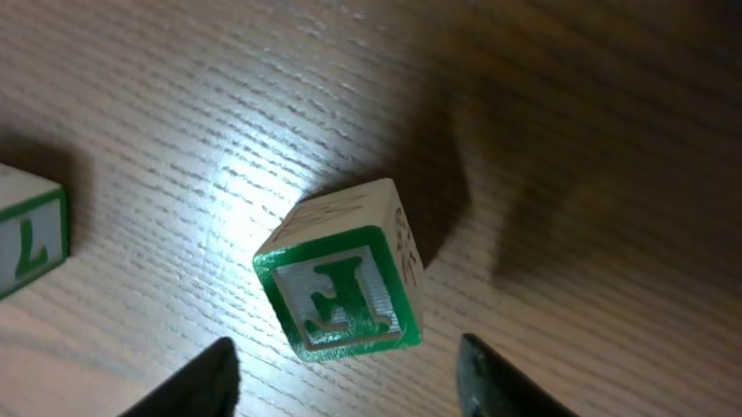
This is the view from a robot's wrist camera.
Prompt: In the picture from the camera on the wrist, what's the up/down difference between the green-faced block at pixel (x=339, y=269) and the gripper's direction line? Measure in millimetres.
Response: up 28 mm

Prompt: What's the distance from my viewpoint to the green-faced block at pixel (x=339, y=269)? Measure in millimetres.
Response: roughly 82 mm

